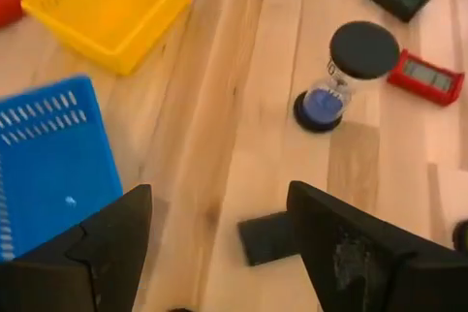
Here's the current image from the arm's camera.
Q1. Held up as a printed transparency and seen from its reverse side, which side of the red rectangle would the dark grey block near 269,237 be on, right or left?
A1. Right.

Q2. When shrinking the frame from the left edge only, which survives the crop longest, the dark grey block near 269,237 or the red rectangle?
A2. The red rectangle.

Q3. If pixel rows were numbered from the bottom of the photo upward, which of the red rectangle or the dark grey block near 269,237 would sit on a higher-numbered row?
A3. The red rectangle.

